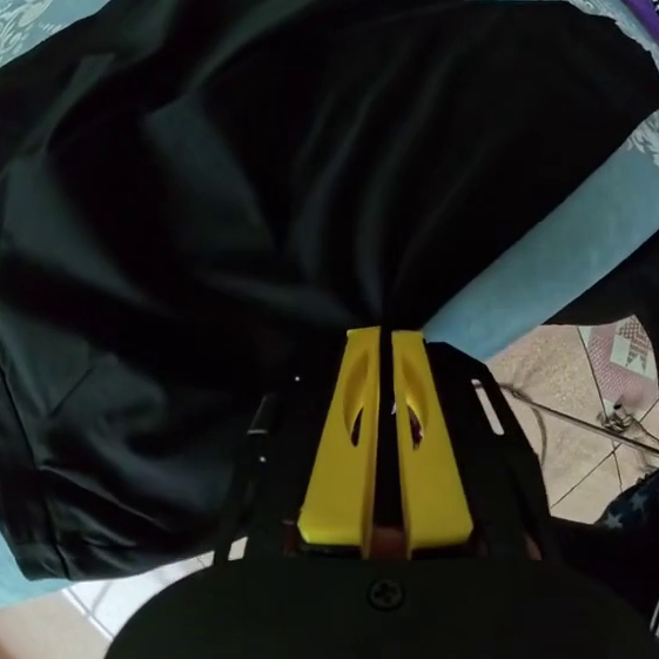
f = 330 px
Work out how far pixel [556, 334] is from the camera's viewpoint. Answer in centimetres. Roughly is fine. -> 99 cm
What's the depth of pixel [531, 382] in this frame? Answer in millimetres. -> 997 mm
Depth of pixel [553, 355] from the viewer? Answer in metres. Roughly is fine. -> 1.00 m
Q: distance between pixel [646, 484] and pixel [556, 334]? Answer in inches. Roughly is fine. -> 31 in
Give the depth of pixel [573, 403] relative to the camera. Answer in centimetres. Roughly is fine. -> 102 cm
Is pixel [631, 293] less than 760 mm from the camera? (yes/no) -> yes
